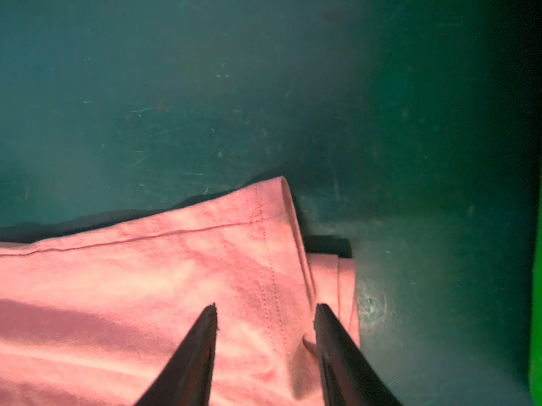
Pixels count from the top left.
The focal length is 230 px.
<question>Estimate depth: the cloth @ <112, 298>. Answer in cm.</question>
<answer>15.1 centimetres</answer>
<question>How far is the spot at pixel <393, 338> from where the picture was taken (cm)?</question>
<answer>13.6 centimetres</answer>
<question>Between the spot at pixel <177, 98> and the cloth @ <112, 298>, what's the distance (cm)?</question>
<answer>13.1 centimetres</answer>
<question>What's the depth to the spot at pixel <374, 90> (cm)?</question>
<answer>10.9 centimetres</answer>
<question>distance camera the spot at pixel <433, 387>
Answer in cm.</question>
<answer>13.9 centimetres</answer>
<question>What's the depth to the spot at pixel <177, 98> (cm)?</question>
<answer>12.4 centimetres</answer>
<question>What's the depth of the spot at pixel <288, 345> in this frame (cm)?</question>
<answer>12.7 centimetres</answer>
